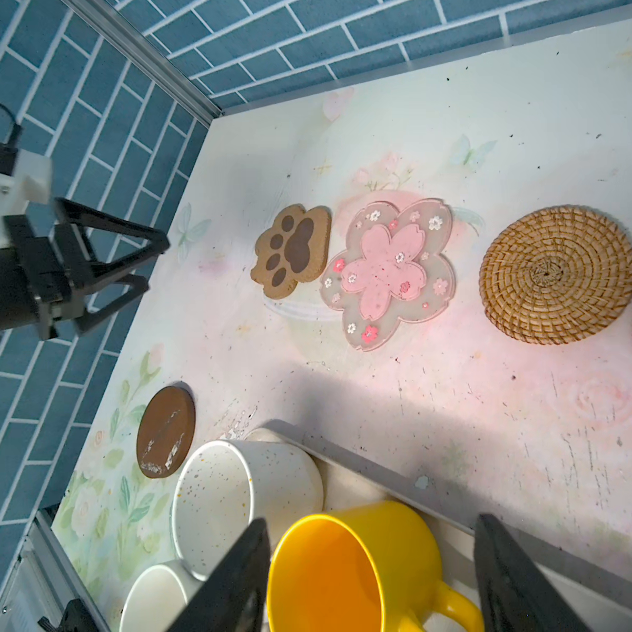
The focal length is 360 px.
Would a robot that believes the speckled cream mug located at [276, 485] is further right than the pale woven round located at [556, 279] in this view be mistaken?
yes
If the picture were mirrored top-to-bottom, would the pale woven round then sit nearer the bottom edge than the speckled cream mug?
yes
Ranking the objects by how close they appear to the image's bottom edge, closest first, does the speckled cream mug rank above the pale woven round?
yes
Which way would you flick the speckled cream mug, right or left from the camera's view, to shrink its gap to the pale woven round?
right
